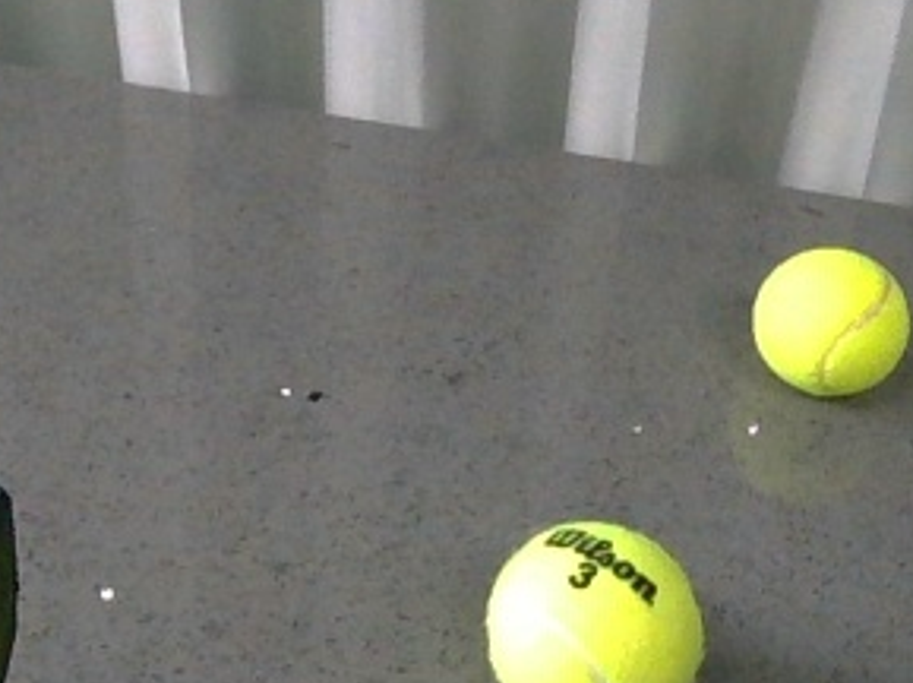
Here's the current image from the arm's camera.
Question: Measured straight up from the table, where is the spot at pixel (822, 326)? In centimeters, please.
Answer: 4.3 centimetres

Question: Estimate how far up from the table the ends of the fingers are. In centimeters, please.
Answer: 26.2 centimetres

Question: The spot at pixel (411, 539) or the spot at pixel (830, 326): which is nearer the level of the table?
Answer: the spot at pixel (411, 539)

